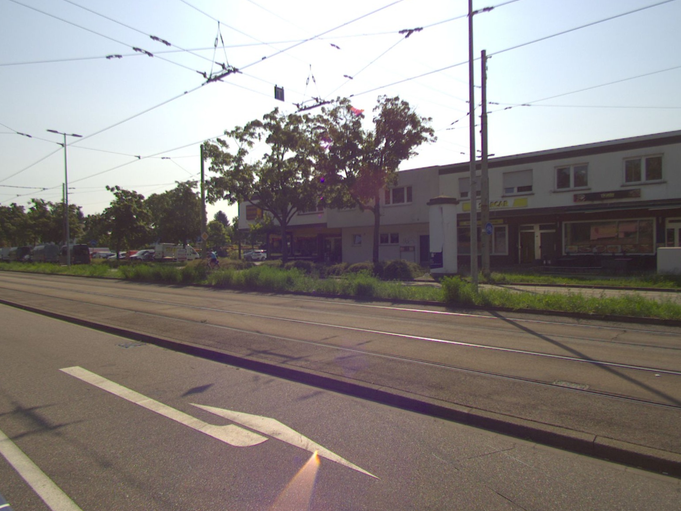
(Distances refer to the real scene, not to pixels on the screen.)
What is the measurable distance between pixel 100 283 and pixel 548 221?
26.7m

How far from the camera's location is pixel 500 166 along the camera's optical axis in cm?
2791

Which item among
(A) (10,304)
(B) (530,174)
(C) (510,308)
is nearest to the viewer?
(C) (510,308)

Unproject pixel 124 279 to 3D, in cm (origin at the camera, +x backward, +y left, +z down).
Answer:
(-2297, 1170, 128)

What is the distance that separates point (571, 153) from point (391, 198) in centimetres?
1192

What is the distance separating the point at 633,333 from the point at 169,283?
1784cm

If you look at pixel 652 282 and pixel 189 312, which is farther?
pixel 652 282

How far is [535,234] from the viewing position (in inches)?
1158

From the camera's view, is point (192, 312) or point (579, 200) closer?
point (192, 312)

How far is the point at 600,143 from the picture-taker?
80.6 ft

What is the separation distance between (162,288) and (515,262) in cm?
2204

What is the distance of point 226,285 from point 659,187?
21840 mm

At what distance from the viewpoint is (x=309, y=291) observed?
1477cm

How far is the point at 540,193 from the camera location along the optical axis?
2656cm

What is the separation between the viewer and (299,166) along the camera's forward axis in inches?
1244

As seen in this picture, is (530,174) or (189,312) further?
(530,174)

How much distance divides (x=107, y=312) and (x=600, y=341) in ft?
36.5

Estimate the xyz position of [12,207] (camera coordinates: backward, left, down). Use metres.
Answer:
(-72.67, 57.33, -8.10)

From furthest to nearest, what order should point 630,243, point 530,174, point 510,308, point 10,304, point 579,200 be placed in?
point 630,243 > point 530,174 > point 579,200 > point 10,304 > point 510,308

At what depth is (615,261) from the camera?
2608 cm

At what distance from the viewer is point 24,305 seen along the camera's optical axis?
1315 cm

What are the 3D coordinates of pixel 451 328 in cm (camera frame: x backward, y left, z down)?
(-853, -210, 135)

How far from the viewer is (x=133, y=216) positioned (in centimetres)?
4673
